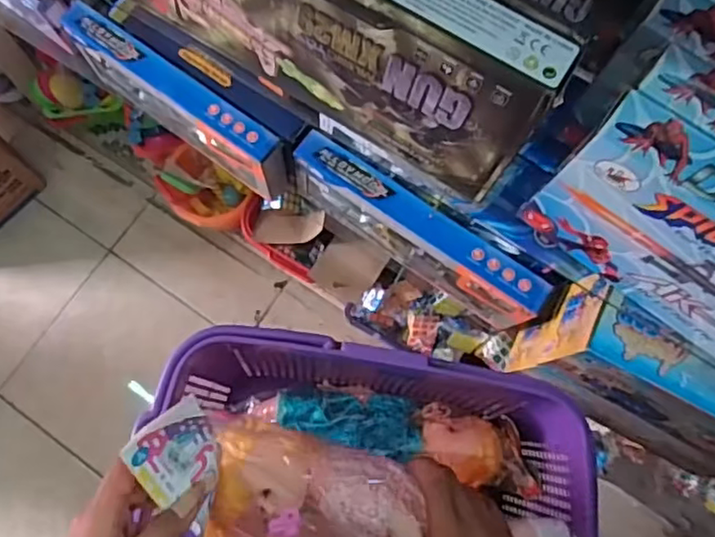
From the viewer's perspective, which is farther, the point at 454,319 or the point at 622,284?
the point at 454,319

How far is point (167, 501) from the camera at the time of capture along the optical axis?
442 millimetres

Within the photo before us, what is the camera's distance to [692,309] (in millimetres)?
568

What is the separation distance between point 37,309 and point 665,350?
4.225 feet

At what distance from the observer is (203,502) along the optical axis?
471mm

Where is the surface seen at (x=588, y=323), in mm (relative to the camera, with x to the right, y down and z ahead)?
(229, 52, 655)

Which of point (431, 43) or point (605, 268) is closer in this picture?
point (431, 43)

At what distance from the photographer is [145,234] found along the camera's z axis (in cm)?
146.9

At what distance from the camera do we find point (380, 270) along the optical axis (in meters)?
1.180

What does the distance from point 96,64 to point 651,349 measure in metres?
0.802

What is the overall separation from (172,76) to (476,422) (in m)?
0.566

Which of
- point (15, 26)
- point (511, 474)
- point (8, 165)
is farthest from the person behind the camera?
point (8, 165)

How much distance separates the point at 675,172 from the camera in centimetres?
44.3

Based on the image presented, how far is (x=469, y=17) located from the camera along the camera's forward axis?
0.444 meters

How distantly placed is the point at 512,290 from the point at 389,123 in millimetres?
293

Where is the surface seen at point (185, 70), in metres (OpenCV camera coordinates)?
(-0.229, -0.264, 0.799)

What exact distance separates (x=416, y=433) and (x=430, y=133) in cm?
33.3

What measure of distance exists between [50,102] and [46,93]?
0.073ft

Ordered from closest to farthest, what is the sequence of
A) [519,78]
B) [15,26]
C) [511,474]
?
[519,78] < [511,474] < [15,26]

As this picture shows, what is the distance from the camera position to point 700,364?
0.625 m

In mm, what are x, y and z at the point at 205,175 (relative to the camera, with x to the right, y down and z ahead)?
(-309, -191, 1237)

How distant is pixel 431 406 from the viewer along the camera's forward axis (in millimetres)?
714

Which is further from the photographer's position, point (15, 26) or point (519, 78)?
point (15, 26)
